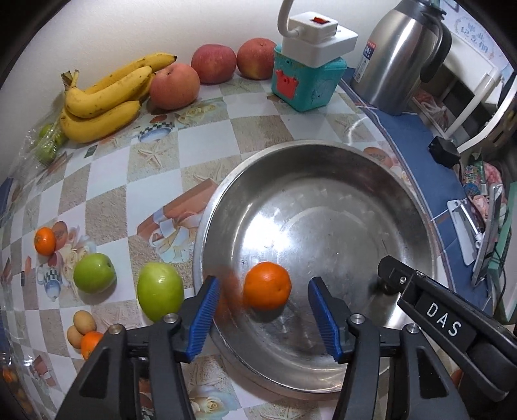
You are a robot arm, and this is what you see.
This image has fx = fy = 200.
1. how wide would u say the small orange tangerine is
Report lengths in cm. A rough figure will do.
4 centimetres
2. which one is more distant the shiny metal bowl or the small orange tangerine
the shiny metal bowl
